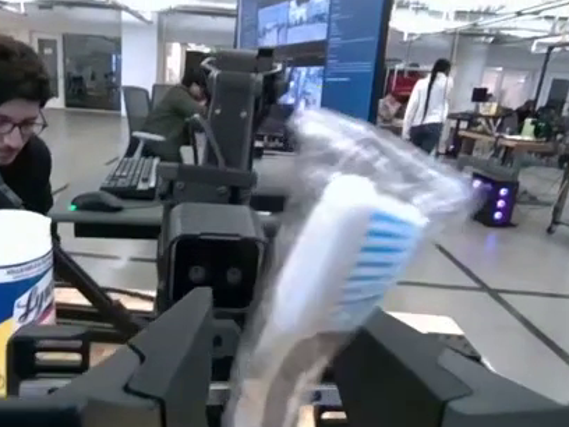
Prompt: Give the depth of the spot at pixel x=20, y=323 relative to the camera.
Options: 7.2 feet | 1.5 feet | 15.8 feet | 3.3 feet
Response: 1.5 feet

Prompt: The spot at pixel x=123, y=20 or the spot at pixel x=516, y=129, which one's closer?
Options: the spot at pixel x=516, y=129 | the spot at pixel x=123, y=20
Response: the spot at pixel x=123, y=20

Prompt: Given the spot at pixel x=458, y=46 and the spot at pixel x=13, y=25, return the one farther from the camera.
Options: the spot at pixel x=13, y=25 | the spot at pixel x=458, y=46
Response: the spot at pixel x=458, y=46

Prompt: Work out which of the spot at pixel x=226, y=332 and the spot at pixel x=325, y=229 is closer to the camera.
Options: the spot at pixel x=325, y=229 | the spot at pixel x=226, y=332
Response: the spot at pixel x=325, y=229

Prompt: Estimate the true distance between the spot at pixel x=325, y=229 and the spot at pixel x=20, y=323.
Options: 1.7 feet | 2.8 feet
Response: 1.7 feet

